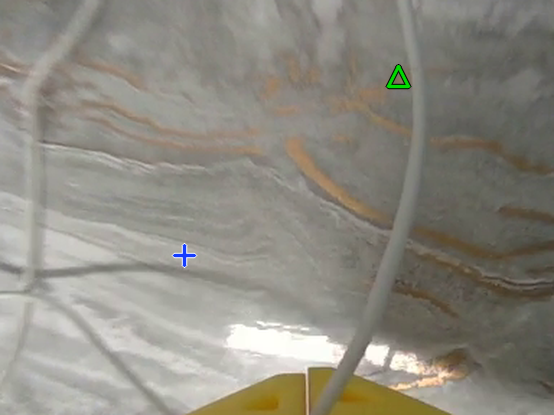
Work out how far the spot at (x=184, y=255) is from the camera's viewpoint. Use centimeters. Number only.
12.1
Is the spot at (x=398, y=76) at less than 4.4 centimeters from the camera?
no
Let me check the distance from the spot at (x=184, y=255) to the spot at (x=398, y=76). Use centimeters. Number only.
5.8
